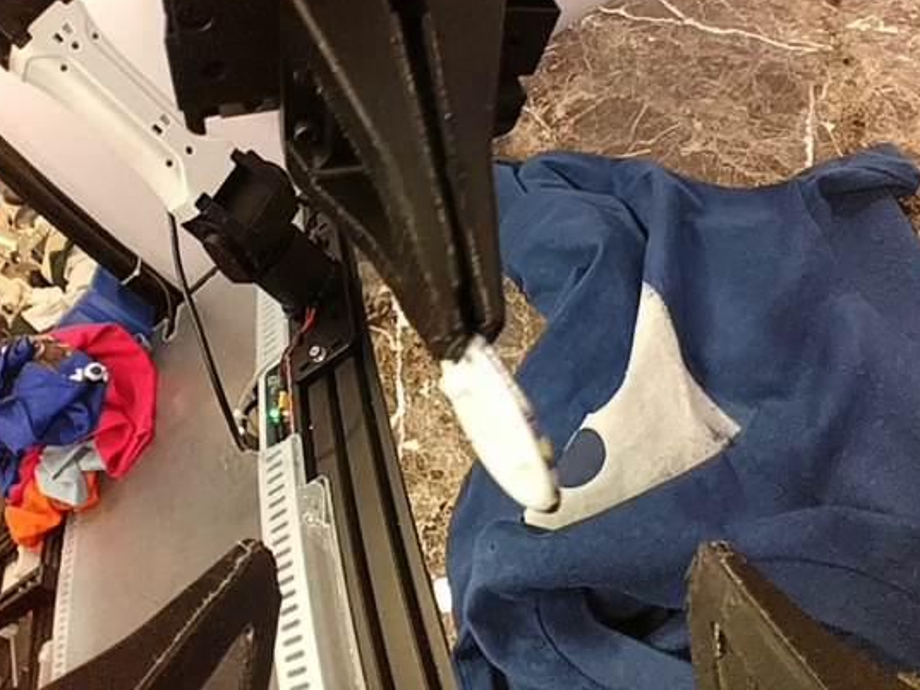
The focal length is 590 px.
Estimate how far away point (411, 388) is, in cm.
39.2
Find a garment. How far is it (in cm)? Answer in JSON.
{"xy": [809, 381], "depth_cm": 23.1}
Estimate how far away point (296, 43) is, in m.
0.110
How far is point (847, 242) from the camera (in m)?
0.254
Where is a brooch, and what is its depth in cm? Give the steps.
Pixel: (503, 429)
Edge pixels: (464, 353), (543, 511)
Size in the image = sqrt((543 - 464)**2 + (511 - 353)**2) = 177 px
Real size ~ 3.3 cm
Distance = focal length * real size / size in the image = 590 * 3.3 / 177 = 11.0 cm
